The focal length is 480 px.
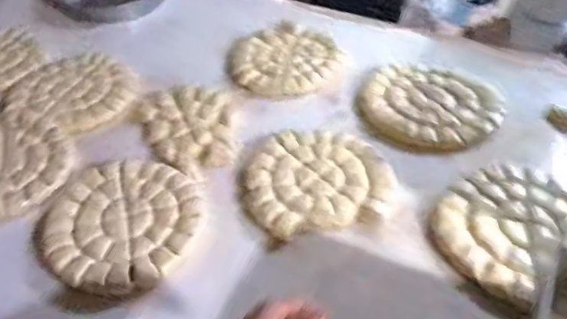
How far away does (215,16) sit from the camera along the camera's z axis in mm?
1436

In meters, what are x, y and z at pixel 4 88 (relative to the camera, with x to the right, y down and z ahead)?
(-0.643, -0.161, 1.100)

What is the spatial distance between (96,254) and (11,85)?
57.5 centimetres

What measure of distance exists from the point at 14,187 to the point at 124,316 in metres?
0.342

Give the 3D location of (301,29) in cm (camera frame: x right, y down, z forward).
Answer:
(4.4, -33.1, 125.7)

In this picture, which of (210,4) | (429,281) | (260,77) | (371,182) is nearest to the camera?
(429,281)

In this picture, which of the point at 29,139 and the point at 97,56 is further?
the point at 97,56

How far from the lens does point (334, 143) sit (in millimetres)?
947

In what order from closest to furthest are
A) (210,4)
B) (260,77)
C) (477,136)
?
(477,136)
(260,77)
(210,4)

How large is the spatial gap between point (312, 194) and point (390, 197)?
0.461 feet

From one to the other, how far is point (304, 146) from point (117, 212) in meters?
0.367

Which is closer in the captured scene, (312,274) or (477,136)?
(312,274)

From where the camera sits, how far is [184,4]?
4.643 ft

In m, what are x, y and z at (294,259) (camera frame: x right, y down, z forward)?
(0.016, 0.162, 0.758)

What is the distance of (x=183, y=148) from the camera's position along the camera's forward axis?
0.954m

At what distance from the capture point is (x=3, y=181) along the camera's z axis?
86.9 cm

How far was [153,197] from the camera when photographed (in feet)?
2.760

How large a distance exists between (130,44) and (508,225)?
3.654ft

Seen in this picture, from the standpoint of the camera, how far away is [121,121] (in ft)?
3.341

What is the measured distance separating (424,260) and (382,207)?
123 millimetres

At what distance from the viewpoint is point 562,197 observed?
84.8cm

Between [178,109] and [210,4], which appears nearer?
[178,109]

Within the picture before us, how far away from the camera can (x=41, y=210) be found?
81.5cm
